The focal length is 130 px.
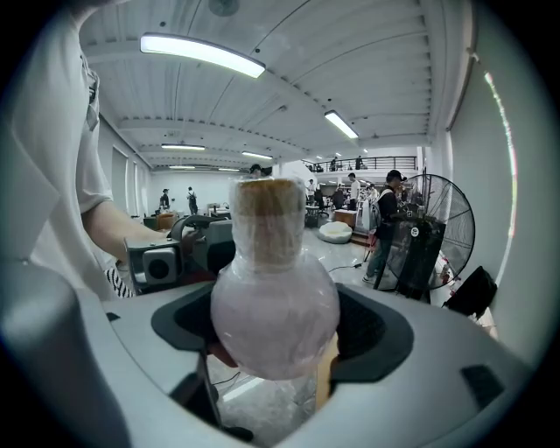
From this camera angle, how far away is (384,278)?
1.819 meters

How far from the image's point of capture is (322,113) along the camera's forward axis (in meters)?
2.330

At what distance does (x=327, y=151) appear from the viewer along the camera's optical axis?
172.30 inches

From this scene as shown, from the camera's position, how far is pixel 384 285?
63.27 inches

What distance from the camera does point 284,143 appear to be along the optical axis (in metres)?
4.215

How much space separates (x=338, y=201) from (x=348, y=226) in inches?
65.74

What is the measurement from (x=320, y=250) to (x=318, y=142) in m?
3.551

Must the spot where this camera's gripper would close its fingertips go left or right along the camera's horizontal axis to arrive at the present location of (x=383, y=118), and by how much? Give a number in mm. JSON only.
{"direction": "right", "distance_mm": 2298}

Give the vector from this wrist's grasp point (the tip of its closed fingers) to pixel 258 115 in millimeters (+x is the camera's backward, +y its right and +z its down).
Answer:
(-2407, -439, -2473)

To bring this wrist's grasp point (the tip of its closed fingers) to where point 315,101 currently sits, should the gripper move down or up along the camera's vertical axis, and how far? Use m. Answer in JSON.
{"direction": "up", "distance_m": 2.326}

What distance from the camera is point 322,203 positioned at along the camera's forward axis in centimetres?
567.7

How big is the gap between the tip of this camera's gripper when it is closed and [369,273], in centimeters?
237.8

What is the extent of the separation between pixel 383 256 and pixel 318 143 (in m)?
4.103

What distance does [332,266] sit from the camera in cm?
243.6

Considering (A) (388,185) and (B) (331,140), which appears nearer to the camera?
(A) (388,185)

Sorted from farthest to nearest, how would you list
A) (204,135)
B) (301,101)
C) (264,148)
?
(264,148) → (204,135) → (301,101)

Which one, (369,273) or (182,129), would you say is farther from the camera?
(182,129)

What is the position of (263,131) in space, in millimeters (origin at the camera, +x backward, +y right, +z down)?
(-3400, -418, -2612)

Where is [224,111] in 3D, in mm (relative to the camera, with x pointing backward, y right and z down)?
(-2266, -1163, -2388)

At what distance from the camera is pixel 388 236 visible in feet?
4.875

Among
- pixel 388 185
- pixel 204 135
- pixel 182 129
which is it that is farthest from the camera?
pixel 204 135

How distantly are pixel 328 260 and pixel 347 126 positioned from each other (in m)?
2.799

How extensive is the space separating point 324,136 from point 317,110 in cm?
147.3

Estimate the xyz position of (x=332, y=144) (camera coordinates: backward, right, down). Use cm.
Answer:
(-412.4, 193.2, -273.2)

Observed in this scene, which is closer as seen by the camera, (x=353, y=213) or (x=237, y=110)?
(x=237, y=110)

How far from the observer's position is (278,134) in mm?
3579

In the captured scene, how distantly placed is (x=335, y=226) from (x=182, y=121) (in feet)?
17.069
